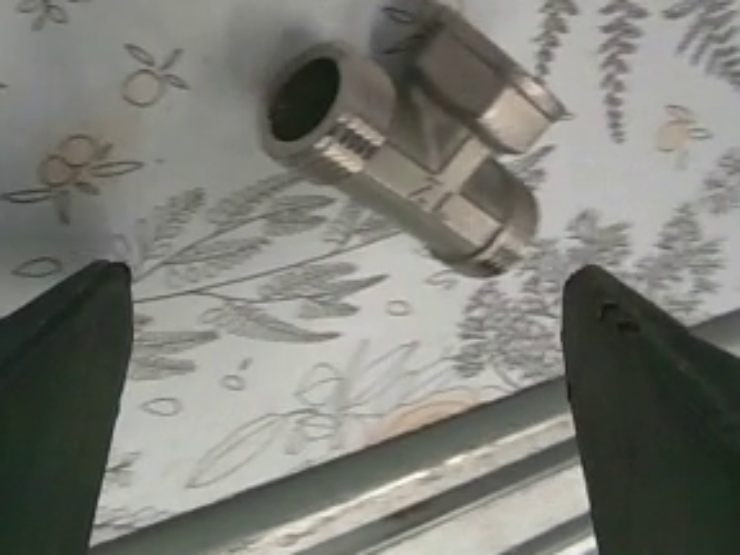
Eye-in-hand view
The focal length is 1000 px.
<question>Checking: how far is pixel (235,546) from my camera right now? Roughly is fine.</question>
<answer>approx. 8 inches</answer>
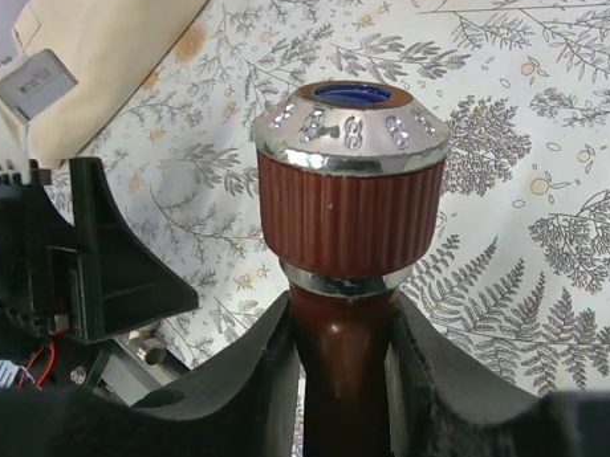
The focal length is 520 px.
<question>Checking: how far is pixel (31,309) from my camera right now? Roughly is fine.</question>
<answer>approx. 11 inches</answer>
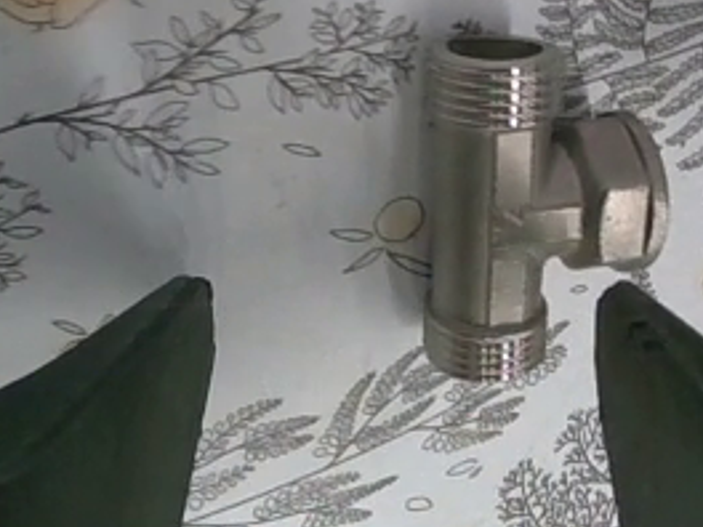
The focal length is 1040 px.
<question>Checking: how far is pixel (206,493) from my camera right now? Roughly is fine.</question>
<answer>approx. 7 inches</answer>
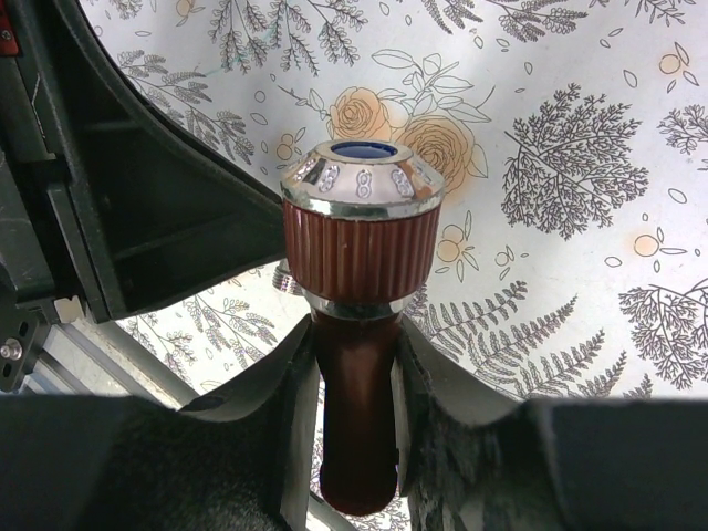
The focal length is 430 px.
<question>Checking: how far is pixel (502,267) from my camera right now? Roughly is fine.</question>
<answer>approx. 8 inches</answer>
